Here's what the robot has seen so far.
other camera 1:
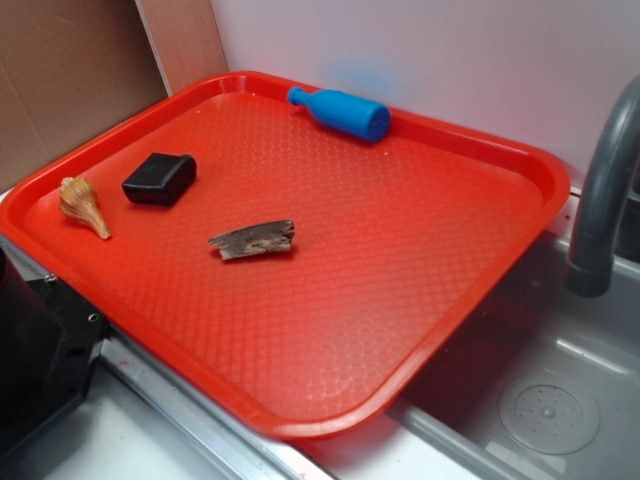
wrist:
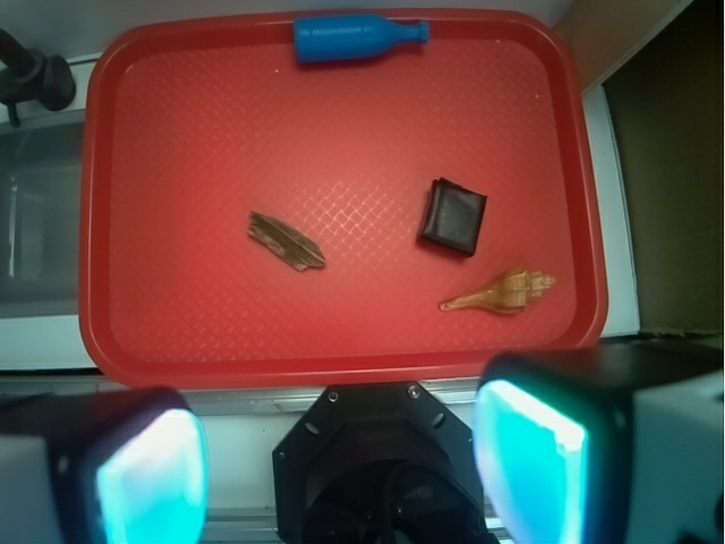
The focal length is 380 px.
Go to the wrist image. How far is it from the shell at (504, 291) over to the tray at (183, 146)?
28 cm

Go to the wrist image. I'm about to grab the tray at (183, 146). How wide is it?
26 cm

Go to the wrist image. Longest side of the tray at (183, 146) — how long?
41 cm

